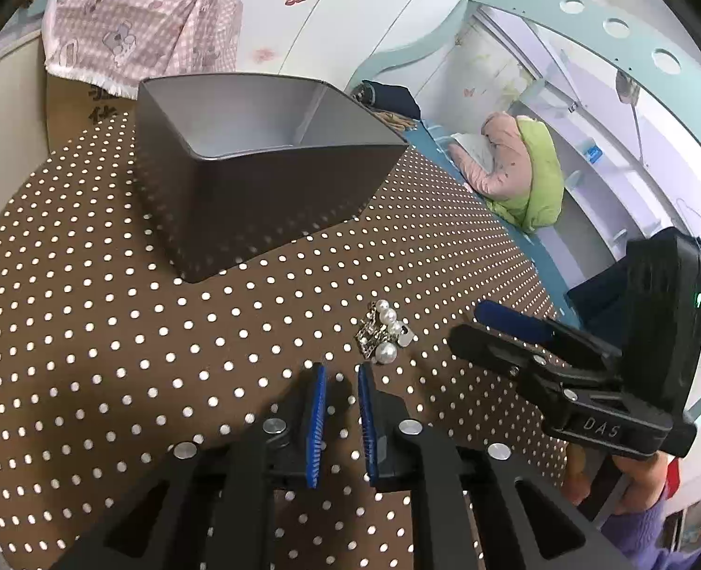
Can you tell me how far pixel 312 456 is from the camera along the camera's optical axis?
6.9cm

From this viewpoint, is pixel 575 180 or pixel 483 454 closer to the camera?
pixel 483 454

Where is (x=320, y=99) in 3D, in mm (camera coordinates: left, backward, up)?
(22, -195, 146)

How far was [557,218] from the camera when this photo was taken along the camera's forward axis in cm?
133.1

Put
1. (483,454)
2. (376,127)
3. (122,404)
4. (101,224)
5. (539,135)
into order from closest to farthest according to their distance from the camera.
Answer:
(483,454), (122,404), (101,224), (376,127), (539,135)

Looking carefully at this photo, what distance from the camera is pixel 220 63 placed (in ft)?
2.521

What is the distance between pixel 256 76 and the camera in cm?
14.3

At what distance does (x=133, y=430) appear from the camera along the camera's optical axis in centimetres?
7.6

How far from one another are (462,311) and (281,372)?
148mm

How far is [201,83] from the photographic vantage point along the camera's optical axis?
0.120 meters

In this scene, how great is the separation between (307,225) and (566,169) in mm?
1922

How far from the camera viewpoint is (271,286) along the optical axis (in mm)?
145

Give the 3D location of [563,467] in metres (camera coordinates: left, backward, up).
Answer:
(-0.195, -0.169, -0.161)

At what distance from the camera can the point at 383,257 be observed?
20.1 centimetres

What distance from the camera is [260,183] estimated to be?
0.105 metres

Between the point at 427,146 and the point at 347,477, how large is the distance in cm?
161.5

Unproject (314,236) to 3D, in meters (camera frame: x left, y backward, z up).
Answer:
(0.023, -0.180, 0.030)

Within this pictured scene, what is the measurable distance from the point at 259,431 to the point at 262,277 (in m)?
0.087

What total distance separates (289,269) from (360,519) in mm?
130

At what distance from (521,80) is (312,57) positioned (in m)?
1.443

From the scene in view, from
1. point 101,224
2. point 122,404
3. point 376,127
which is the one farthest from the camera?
point 376,127

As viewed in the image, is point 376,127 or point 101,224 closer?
point 101,224

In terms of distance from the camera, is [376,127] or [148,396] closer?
[148,396]
